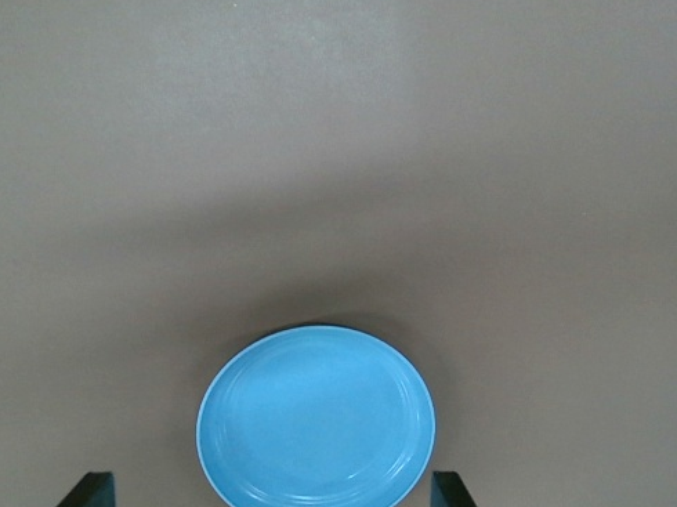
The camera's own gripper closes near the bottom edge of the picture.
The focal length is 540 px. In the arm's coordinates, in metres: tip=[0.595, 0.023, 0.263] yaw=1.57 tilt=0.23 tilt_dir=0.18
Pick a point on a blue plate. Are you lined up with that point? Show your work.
Blue plate: at (318, 423)
Spot straight below the gripper: (279, 252)
Error right in the image ~ 0.028 m
Error up in the image ~ -0.151 m
Image right, in the arm's axes = (cos(yaw), sin(yaw)) = (cos(1.57), sin(1.57)) = (0.001, 1.000)
Image up, in the arm's axes = (-sin(yaw), cos(yaw)) = (-1.000, 0.001)
Move = error right * image right + error up * image up = 0.028 * (0.001, 1.000) + (-0.151) * (-1.000, 0.001) = (0.151, 0.028) m
Goal = tip + move = (0.595, 0.023) + (0.151, 0.028) = (0.746, 0.051) m
Length of the move = sqrt(0.151**2 + 0.028**2) = 0.154 m
Lined up (within 0.02 m)? 0.154 >= 0.02, so no
